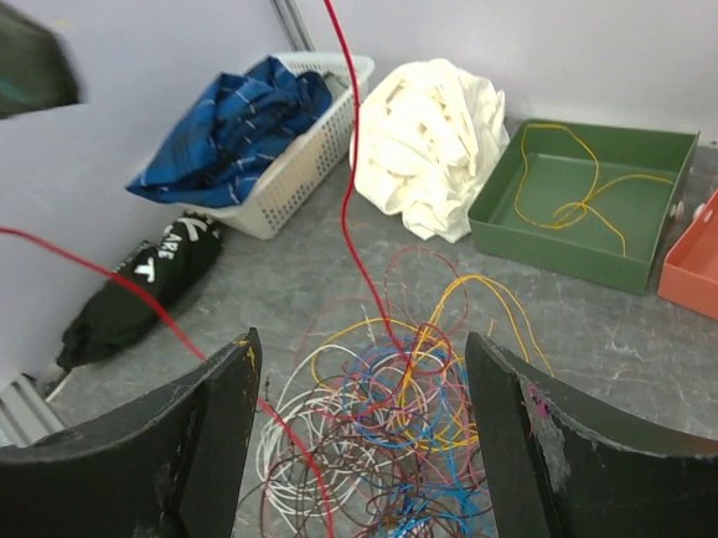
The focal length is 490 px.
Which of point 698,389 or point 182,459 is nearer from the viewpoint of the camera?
point 182,459

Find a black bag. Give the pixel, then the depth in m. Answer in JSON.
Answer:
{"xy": [109, 317], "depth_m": 0.688}

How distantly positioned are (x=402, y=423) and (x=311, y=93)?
0.50 m

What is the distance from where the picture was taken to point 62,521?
5.5 centimetres

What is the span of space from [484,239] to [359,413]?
0.24 metres

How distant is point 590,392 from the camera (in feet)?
1.47

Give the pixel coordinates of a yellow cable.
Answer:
(583, 191)

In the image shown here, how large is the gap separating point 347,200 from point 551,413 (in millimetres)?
584

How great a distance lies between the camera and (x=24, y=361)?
0.74 meters

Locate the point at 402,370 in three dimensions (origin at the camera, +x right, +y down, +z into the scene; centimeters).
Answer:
(4.8, 11.1, 52.7)

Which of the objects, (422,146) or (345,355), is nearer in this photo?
(345,355)

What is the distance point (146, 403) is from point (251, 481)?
0.47 m

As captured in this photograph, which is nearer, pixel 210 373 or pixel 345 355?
pixel 210 373

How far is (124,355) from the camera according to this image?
690mm

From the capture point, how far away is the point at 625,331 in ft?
1.55

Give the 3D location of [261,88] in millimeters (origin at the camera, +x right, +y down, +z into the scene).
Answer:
(-128, -236, 641)

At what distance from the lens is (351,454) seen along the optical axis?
0.49 metres

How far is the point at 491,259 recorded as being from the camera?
0.58 metres

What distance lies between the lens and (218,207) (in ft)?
2.04
